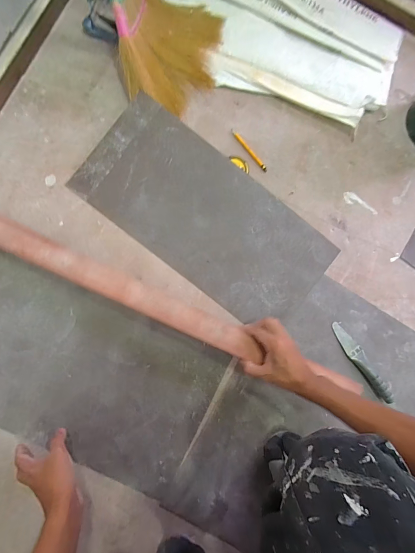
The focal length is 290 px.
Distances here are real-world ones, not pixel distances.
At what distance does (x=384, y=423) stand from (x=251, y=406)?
267 mm

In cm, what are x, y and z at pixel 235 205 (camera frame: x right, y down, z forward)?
(6.1, -15.3, 61.6)

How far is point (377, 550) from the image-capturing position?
199 millimetres

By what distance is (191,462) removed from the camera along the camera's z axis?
0.573 m

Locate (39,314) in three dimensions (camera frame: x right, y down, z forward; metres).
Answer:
(-0.330, 0.074, 0.562)

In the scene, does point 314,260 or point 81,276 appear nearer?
point 81,276

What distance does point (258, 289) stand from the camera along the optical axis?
624mm

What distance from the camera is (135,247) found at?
607 millimetres

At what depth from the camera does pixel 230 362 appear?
1.992 feet

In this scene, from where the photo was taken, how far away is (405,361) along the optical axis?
26.05 inches

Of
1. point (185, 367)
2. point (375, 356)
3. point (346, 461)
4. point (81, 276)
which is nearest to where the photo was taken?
point (346, 461)

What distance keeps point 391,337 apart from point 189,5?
897 millimetres

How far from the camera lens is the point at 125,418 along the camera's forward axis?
0.562m

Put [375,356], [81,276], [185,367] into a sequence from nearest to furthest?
[81,276] < [185,367] < [375,356]

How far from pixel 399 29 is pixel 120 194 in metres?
0.793

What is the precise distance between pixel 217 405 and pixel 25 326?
414 mm

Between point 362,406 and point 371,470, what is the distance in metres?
0.225

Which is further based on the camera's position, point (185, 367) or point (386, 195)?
point (386, 195)

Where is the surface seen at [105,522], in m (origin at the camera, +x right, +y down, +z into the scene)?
(-0.194, 0.468, 0.543)

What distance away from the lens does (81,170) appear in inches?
23.64

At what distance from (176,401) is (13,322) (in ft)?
1.165

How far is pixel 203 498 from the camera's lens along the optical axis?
1.873 feet

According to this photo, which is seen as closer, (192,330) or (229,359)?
(192,330)
